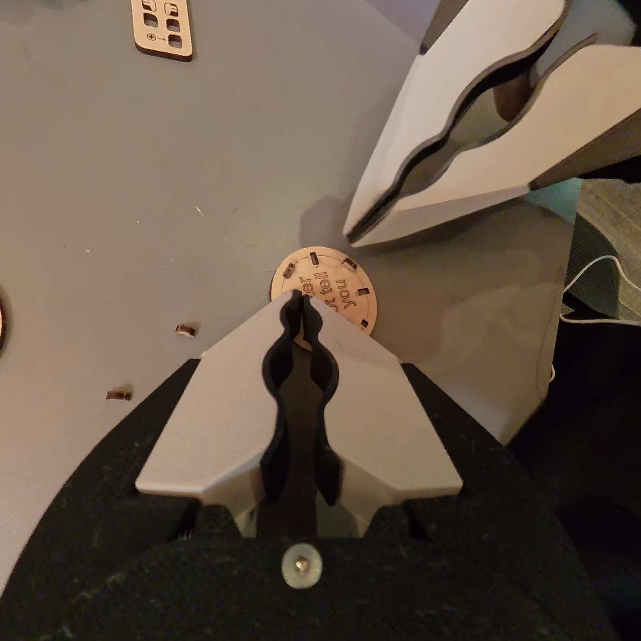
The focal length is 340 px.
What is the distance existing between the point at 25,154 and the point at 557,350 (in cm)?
29.6

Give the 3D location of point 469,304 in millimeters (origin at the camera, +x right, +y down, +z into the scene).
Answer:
(84, -8, 198)

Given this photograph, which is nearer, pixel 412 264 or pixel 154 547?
pixel 154 547

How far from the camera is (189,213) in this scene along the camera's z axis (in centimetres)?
14.7

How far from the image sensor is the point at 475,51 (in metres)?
0.11

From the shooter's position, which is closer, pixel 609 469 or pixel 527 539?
pixel 527 539

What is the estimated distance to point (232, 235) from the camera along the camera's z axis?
0.15m

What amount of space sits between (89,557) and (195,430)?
0.03 m

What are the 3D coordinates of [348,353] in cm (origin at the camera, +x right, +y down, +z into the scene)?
(0.8, 1.0, 10.0)

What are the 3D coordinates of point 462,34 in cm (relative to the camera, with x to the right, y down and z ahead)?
(4.4, -9.0, 11.4)

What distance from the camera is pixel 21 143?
0.422ft

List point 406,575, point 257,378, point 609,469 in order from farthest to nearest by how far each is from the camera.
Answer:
point 609,469 → point 257,378 → point 406,575

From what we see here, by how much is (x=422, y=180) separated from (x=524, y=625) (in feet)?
0.68

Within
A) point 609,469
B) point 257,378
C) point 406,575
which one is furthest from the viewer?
point 609,469

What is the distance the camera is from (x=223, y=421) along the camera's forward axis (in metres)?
0.08

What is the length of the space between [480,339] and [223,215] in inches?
5.91

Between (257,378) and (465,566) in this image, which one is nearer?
(465,566)

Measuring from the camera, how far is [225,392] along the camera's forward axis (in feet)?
0.28

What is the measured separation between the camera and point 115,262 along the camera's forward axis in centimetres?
13.1

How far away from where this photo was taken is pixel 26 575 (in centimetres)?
4.9

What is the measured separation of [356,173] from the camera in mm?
191

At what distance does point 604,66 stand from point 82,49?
0.20 metres

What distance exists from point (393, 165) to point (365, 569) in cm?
12.3
